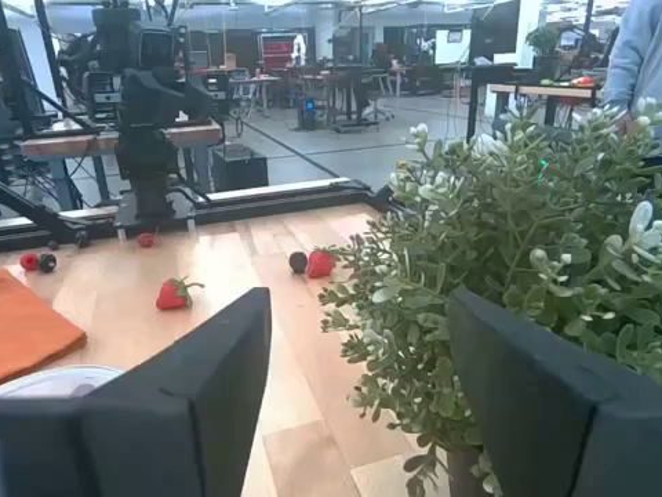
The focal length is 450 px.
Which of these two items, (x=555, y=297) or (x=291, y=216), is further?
(x=291, y=216)

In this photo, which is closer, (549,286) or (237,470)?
(237,470)

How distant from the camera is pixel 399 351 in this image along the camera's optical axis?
0.175 meters

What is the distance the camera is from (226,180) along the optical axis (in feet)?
8.135

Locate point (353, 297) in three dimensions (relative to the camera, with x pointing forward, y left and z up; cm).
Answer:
(24.8, -1.2, -2.7)

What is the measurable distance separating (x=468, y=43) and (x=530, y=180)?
182.10 inches

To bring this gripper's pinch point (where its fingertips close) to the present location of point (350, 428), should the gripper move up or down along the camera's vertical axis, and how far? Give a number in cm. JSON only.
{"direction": "down", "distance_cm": 10.9}

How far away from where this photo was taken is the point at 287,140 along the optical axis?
16.295ft

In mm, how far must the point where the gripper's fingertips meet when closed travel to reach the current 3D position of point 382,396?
83

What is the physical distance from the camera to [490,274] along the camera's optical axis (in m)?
0.171

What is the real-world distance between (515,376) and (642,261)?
0.349ft

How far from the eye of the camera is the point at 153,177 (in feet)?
2.284

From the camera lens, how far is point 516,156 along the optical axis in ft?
0.540

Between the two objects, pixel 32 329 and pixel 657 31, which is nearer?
pixel 32 329

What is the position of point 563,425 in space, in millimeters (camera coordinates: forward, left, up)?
(66, -34, -26)

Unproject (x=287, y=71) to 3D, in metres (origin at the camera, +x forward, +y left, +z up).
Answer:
(4.882, 0.478, 1.937)

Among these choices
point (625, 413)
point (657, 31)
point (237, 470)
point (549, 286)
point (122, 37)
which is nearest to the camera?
point (625, 413)

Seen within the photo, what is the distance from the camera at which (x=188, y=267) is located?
583 mm

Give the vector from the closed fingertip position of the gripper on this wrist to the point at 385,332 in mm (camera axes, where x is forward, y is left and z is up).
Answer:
(70, -14, -15)

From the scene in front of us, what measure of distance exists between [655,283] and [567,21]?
166.74 inches

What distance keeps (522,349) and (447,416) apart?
93 mm

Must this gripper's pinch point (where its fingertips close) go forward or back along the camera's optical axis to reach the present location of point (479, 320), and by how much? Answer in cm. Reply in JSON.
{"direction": "back", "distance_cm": 1.9}

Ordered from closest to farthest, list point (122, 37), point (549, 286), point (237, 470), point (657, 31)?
point (237, 470), point (549, 286), point (122, 37), point (657, 31)

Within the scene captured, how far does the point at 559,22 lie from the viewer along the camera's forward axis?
3590 millimetres

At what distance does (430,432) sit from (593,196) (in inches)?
4.31

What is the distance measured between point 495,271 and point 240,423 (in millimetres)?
121

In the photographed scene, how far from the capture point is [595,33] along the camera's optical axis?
3.442m
